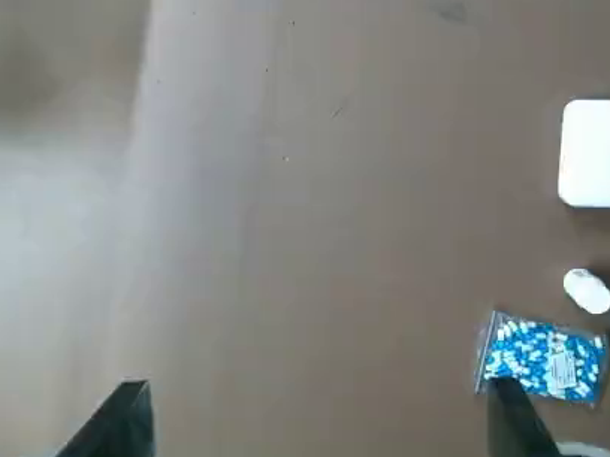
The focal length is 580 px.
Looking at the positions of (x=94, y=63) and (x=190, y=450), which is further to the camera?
(x=190, y=450)

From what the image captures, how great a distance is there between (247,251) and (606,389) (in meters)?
0.430

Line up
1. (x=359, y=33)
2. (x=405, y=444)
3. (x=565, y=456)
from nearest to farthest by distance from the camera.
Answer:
(x=565, y=456)
(x=359, y=33)
(x=405, y=444)

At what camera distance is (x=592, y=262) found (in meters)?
0.606

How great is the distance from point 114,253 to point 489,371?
17.10 inches

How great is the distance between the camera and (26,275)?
677 millimetres

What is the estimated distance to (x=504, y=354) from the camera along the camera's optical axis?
0.633m

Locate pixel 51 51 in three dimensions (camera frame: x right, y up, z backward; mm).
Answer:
(-264, 186, -614)

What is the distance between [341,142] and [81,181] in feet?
0.933

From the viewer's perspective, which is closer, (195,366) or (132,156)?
(132,156)

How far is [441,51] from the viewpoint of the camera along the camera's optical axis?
1.876 feet

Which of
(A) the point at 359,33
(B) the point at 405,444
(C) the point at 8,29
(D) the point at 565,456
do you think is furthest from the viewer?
(B) the point at 405,444

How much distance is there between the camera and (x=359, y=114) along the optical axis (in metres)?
0.596

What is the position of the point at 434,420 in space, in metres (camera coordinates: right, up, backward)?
(0.148, -0.218, -0.666)

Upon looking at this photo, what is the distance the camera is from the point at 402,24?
570 millimetres

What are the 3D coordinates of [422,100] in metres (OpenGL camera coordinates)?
(0.122, 0.133, -0.586)

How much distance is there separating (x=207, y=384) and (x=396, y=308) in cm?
23.4

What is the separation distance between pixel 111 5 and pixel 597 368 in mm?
649

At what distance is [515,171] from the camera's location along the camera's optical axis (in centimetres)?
59.2

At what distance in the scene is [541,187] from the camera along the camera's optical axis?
1.948 feet

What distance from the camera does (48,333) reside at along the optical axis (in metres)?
0.691

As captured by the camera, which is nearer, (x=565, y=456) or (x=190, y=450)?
(x=565, y=456)

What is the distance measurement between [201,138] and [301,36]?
0.493 feet
